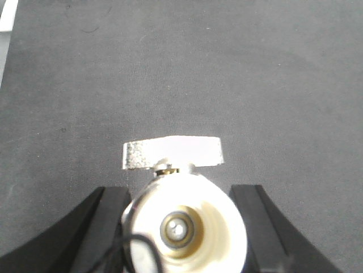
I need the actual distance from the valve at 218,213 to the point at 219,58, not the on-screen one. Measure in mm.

541 mm

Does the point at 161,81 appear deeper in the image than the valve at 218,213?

Yes

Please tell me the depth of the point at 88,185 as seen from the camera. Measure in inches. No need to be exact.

18 in

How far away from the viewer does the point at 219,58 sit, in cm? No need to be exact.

60 cm

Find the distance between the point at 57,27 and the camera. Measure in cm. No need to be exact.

64 cm

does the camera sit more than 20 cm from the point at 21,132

Yes

